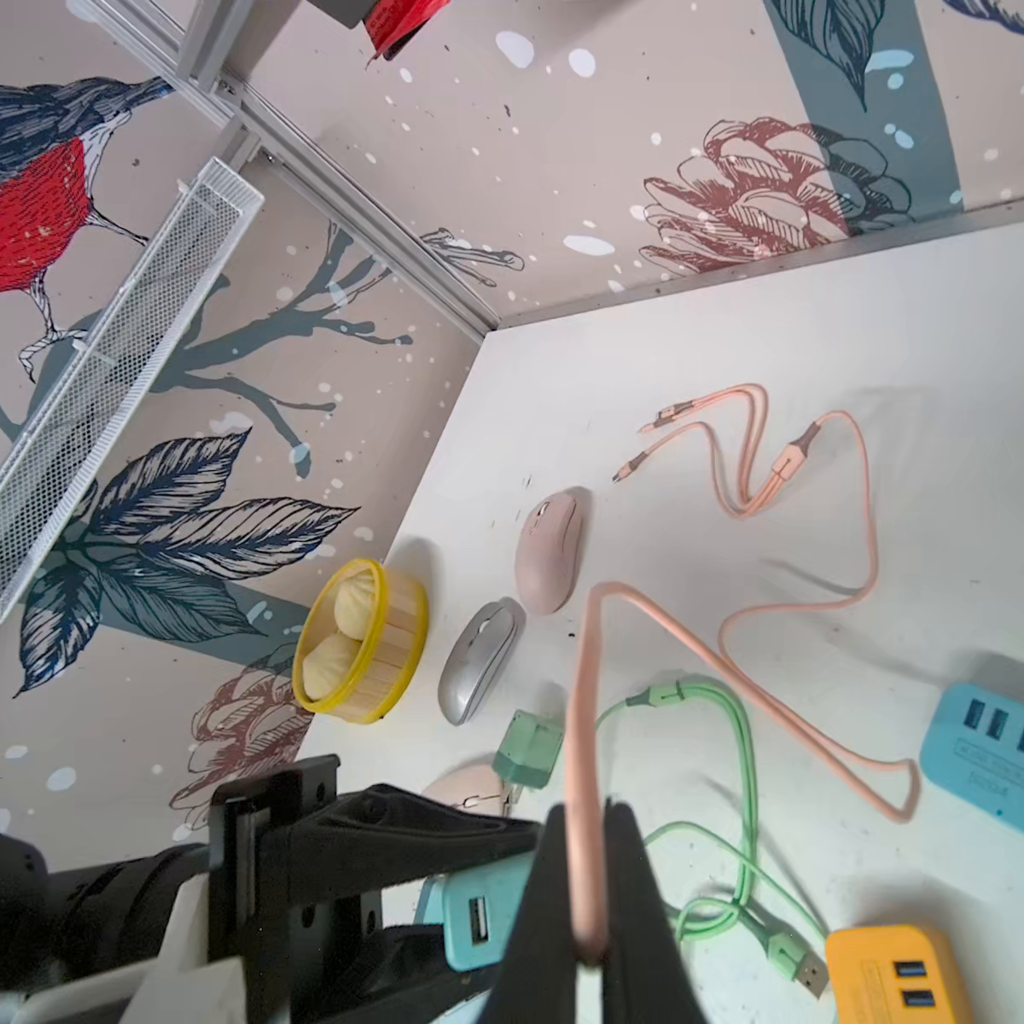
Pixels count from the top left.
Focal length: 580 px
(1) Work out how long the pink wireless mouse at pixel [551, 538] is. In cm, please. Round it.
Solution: Approximately 11 centimeters
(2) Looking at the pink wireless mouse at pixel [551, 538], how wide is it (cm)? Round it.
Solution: Approximately 6 centimeters
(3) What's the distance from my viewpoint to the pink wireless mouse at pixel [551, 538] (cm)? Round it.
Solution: Approximately 52 centimeters
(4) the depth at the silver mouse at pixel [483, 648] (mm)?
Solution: Approximately 535 millimeters
